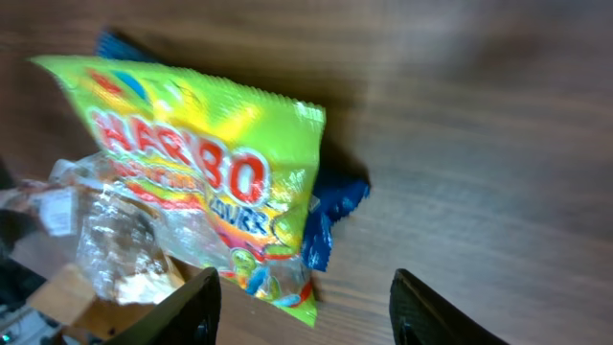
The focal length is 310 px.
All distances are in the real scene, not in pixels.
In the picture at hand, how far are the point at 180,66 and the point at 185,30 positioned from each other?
0.023 metres

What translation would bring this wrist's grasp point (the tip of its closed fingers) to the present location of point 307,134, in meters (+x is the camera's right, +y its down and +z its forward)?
(0.002, -0.049, 0.030)

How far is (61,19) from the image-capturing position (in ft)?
0.735

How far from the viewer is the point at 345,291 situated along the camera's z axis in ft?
0.715

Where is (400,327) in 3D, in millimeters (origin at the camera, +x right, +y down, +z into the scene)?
(27, 43, 84)

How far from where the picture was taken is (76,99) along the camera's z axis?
0.164 metres

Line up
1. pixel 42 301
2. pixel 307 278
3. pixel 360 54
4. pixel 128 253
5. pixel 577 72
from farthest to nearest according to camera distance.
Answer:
1. pixel 42 301
2. pixel 128 253
3. pixel 307 278
4. pixel 360 54
5. pixel 577 72

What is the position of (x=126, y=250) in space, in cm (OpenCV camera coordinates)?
(-15.4, 6.9, 26.9)

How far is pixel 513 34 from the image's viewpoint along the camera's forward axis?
0.371 ft

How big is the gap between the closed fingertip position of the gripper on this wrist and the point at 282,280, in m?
0.097

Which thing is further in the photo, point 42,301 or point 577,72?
point 42,301

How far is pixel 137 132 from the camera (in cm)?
16.2

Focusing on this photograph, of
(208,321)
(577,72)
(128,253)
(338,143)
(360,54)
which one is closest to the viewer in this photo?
(208,321)

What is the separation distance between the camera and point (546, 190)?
0.431 feet

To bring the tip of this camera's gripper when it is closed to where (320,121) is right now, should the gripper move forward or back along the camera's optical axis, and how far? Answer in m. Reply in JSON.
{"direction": "forward", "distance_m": 0.027}

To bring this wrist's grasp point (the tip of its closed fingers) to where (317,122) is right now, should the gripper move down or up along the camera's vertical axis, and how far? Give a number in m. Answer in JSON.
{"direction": "up", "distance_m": 0.054}

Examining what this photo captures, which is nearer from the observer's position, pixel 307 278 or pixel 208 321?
pixel 208 321

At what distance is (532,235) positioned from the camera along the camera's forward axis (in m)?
0.142

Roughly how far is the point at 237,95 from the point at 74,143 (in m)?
0.258

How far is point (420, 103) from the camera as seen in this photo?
0.139 metres

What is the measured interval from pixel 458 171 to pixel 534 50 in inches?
2.21

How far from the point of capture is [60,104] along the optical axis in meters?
0.277

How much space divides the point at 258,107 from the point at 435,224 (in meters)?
0.109

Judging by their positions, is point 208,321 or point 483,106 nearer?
point 208,321

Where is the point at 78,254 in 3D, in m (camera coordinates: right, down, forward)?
(-0.192, 0.071, 0.262)

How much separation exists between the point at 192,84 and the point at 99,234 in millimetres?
200
